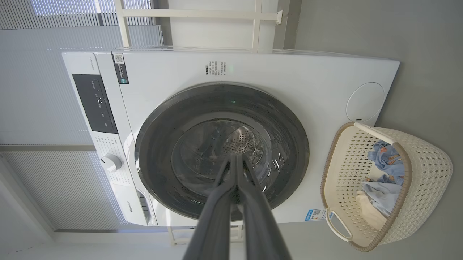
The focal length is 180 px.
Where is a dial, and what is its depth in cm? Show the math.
Pixel: (110, 163)
Endpoints: (105, 154), (116, 170)
Apparent span = √((116 - 105)² + (170 - 154)²) = 19 px
Actual span ≈ 5.4 cm
Depth = focal length · actual span / apparent span = 180 · 5.4 / 19 = 51.2 cm
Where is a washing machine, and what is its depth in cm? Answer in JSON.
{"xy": [289, 76], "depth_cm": 41.6}
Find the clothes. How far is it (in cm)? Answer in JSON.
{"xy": [383, 195], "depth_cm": 40.6}
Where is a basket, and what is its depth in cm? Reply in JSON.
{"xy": [423, 163], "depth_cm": 30.5}
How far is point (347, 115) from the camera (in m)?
0.473
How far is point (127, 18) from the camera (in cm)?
113.7
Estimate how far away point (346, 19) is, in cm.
62.7
